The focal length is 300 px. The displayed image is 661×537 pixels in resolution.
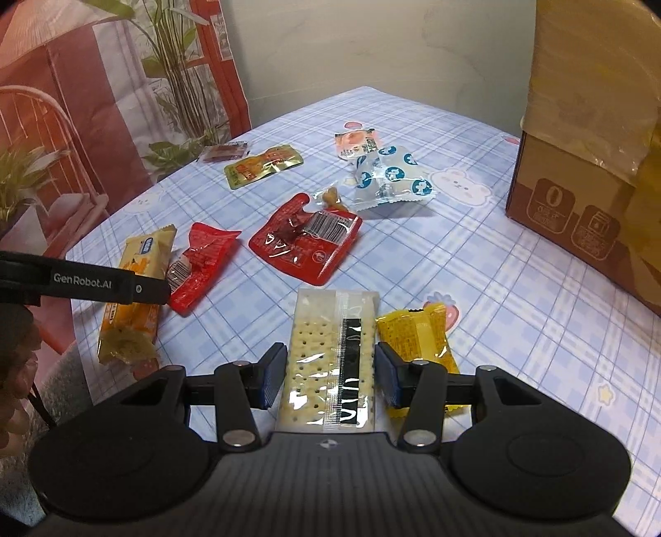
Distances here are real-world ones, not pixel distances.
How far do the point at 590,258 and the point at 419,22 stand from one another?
3.147ft

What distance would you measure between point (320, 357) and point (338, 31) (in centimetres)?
100.2

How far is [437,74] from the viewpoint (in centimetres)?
87.3

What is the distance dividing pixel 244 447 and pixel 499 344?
6.85 inches

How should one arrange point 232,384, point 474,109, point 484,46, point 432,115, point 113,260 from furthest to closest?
point 474,109
point 484,46
point 432,115
point 113,260
point 232,384

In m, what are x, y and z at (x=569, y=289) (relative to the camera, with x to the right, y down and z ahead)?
(0.188, 0.013, 0.189)

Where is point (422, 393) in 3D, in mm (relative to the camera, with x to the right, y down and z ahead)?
(25, 31, 74)

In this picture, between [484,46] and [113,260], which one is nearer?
[113,260]

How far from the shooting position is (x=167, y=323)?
21.5 cm

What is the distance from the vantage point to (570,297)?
0.185 meters

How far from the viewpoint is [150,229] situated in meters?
0.301

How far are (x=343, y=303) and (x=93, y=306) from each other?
0.258 metres

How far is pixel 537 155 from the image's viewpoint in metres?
0.185

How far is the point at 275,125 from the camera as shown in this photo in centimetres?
43.3

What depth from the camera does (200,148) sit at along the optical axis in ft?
2.354

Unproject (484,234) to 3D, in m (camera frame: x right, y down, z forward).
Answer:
(0.130, -0.032, 0.235)

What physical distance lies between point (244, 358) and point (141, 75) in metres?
0.672

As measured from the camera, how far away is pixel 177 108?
0.611 m

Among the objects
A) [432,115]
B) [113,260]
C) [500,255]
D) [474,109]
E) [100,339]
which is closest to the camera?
[100,339]

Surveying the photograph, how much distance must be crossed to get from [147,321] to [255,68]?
3.042 ft

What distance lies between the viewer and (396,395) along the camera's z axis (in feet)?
0.300

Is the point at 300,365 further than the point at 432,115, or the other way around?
the point at 432,115

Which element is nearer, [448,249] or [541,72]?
[541,72]
